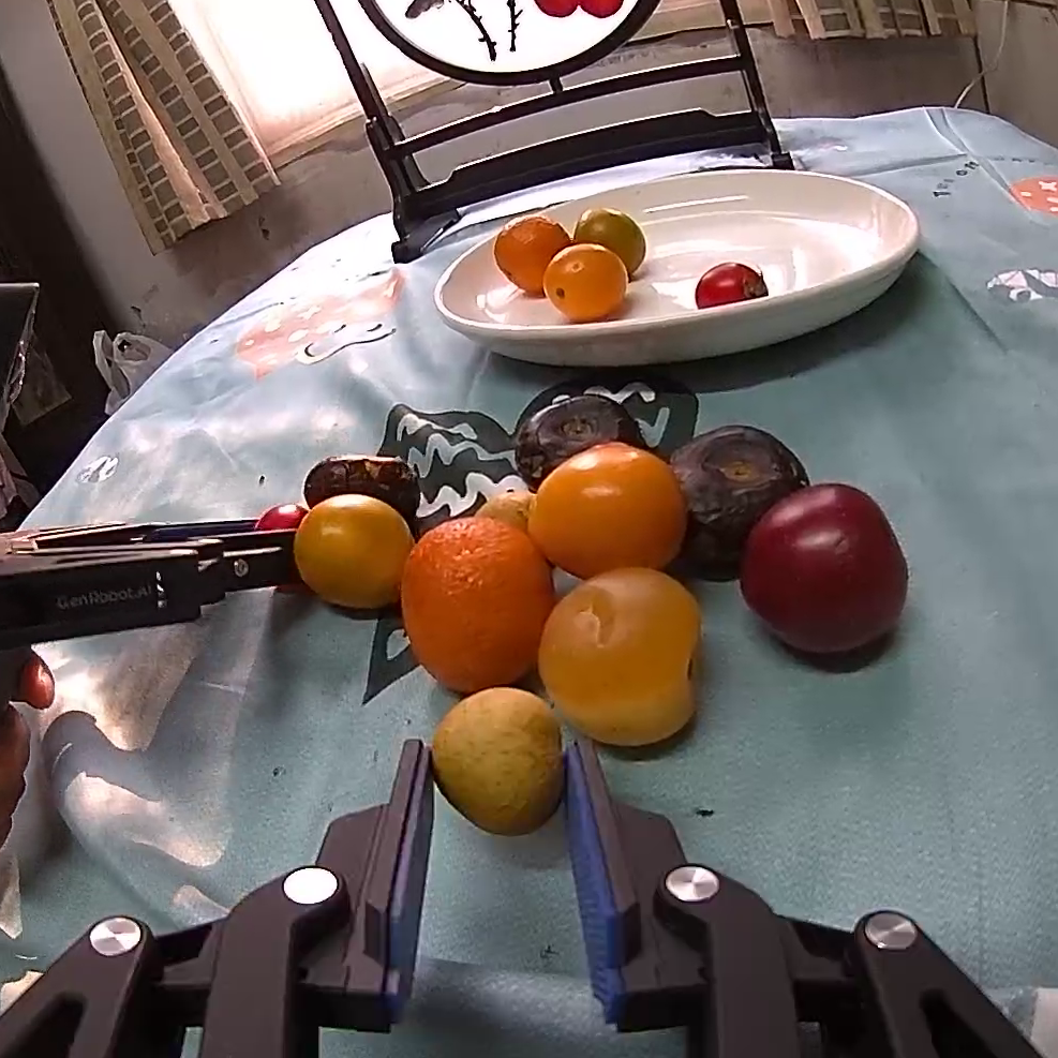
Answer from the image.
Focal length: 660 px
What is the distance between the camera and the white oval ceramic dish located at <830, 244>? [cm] About 28.6 centimetres
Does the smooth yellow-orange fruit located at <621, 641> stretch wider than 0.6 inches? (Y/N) Y
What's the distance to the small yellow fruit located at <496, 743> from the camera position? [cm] About 11.5 centimetres
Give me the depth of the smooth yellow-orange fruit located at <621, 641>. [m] About 0.133 metres
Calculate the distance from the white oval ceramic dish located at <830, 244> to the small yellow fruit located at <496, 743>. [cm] About 32.5 centimetres
